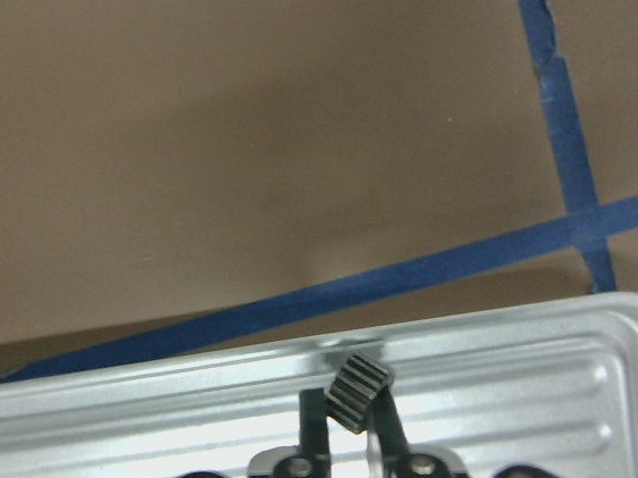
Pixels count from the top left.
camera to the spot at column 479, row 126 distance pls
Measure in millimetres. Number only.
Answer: 163
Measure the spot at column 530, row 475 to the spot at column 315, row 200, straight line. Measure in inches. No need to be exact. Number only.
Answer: 4
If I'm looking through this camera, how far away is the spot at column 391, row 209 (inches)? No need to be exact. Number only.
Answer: 7
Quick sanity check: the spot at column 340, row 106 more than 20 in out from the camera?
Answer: nope
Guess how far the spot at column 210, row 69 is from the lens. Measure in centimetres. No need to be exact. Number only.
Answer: 16
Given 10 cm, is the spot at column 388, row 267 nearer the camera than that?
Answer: nope
